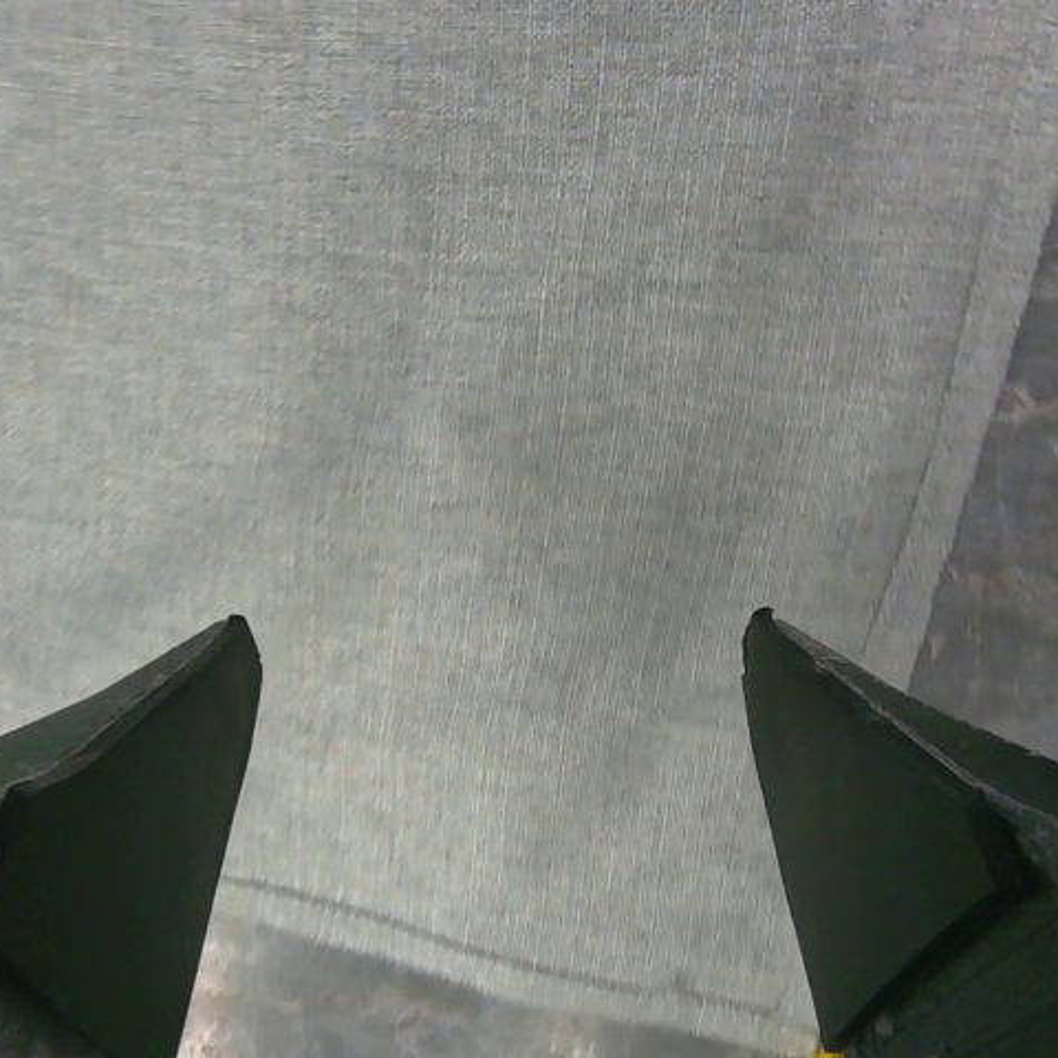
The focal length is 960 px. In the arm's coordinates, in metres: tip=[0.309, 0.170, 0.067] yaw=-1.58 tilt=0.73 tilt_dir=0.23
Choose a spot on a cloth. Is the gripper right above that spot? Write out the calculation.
Cloth: at (426, 329)
Going straight down, the gripper lands at: (558, 559)
Offset right in the picture ≈ -0.028 m
Offset up in the picture ≈ 0.049 m
Picture right, in the arm's axes = (cos(yaw), sin(yaw)) = (cos(-1.58), sin(-1.58)) = (-0.009, -1.000)
Picture up, in the arm's axes = (-sin(yaw), cos(yaw)) = (1.000, -0.009)
Move = offset right × picture right + offset up × picture up = -0.028 × (-0.009, -1.000) + 0.049 × (1.000, -0.009) = (0.049, 0.028) m
Target = tip + move = (0.309, 0.170) + (0.049, 0.028) = (0.358, 0.198) m
Length of the move = √(0.049² + 0.028²) = 0.056 m
Lined up (within 0.02 m)? 0.056 ≥ 0.02, so no
